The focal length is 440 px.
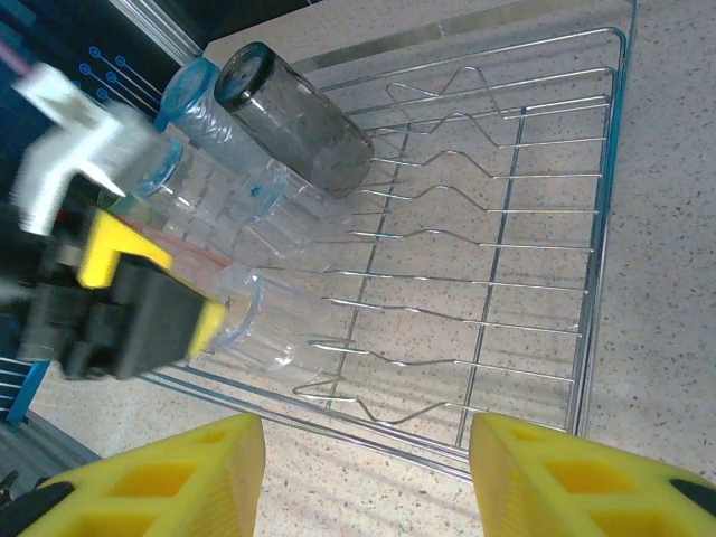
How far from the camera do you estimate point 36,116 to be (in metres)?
0.686

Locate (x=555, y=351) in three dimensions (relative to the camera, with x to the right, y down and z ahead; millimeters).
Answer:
(136, 55, 302)

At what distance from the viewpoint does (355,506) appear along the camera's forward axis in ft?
1.083

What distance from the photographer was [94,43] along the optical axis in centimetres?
74.5

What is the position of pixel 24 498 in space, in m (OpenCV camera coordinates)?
(-0.047, 0.032, 0.061)

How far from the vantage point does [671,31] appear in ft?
1.155

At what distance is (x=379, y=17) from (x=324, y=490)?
561mm

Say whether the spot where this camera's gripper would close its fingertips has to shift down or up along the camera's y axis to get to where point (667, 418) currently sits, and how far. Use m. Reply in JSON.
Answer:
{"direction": "down", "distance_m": 0.052}

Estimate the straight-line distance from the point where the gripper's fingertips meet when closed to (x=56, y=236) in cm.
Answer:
19.0

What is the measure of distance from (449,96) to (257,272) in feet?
0.895

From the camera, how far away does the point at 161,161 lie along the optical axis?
0.369 meters

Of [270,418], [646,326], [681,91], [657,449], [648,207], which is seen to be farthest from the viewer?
[270,418]

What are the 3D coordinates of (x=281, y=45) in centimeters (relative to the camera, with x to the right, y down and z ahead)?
(-12.2, -35.6, 68.0)

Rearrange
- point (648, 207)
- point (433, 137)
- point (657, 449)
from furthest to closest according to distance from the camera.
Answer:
point (433, 137), point (648, 207), point (657, 449)

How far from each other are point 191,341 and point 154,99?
76.9 cm

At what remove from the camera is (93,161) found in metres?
0.212

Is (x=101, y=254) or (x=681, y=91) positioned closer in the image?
(x=101, y=254)

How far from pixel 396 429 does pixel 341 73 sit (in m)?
0.445

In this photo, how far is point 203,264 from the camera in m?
0.388

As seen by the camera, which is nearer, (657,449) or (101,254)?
(101,254)

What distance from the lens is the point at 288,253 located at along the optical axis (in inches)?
14.96

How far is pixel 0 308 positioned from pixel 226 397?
0.257 meters

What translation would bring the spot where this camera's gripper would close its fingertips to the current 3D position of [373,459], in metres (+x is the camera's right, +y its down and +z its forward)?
(0.009, 0.110, 0.245)

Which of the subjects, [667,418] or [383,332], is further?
[383,332]

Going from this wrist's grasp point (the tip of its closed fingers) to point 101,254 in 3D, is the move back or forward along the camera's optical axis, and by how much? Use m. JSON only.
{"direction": "forward", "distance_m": 0.116}

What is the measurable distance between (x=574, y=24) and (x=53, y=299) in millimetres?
468

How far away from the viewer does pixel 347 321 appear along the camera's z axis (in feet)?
1.323
